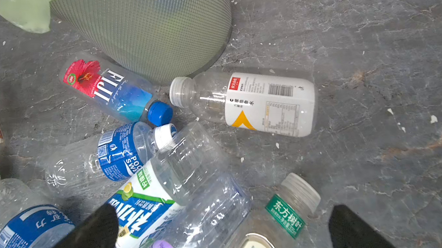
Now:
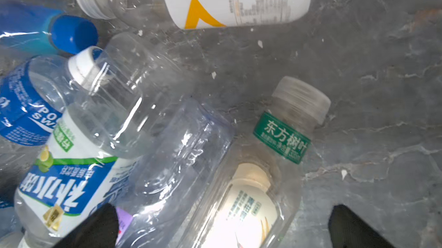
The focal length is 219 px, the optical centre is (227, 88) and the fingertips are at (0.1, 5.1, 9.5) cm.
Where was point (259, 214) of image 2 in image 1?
out of view
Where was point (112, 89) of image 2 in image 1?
[182, 156]
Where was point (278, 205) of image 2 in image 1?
out of view
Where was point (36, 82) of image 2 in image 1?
[136, 139]
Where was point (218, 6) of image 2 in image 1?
[255, 119]
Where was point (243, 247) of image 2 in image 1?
out of view
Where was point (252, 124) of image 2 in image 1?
[264, 203]
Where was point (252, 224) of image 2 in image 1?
out of view
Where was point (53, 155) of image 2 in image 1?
[134, 189]
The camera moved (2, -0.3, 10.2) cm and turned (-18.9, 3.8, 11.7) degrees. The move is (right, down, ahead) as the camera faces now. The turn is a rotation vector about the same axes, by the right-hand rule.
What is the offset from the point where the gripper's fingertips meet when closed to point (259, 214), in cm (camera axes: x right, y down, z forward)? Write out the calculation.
Match in image 1: out of view, so can't triangulate
Estimated depth ≈ 13.9 cm
Right of the camera ≈ 2.1 cm
Down from the camera ≈ 7.4 cm
From the fingertips = (right, down, depth) − fingertips = (2.1, 7.4, 13.9) − (0.1, 5.1, 9.5) = (2.0, 2.3, 4.4) cm
Between the fingers? no
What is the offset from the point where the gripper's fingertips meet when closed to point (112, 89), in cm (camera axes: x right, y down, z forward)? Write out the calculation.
Match in image 1: (182, 156)
Lens distortion: small
With the camera's turn undone = (182, 156) rotated by (18.9, -3.8, -11.7) degrees = (176, 91)
Shift in x = 176 − 112 = 64 px
Pixels from centre = 176 − 227 = -51 px
Depth = (focal length × move right − pixels from centre × move ahead) / shift = (219 × 2 − (-51) × 10.2) / 64 = (438 − (-520.2)) / 64 = 958.2 / 64 = 15.0 cm
Right of the camera = (x − centre x) × depth / focal length = (112 − 227) × 15.0 / 219 = -7.9 cm
Down from the camera = (y − centre y) × depth / focal length = (89 − 88) × 15.0 / 219 = 0.1 cm
From the fingertips = (right, down, depth) − fingertips = (-7.9, 0.1, 15.0) − (0.1, 5.1, 9.5) = (-8.0, -5.0, 5.5) cm
Between the fingers? no
